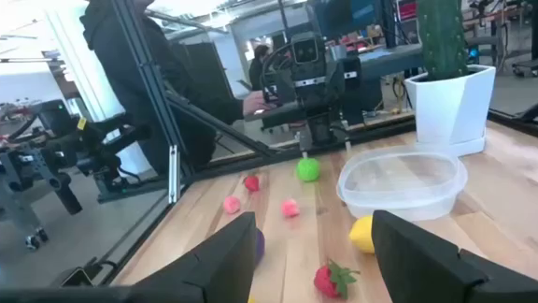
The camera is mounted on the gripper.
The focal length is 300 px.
- forward fingertip travel left to the small yellow fruit located at <361, 234> (inches): 8.1
- sideways alignment to the small yellow fruit located at <361, 234> (inches): 3.0 right
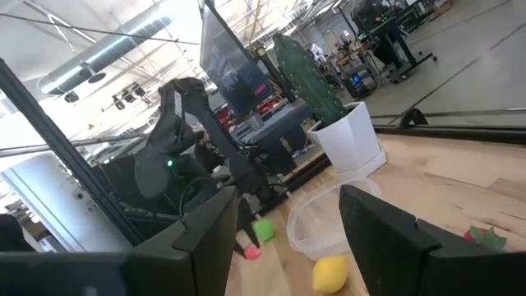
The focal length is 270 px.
- forward fingertip travel left to the red toy strawberry located at <481, 235> (inches): 4.8
- sideways alignment to the red toy strawberry located at <481, 235> (inches): 8.2 right
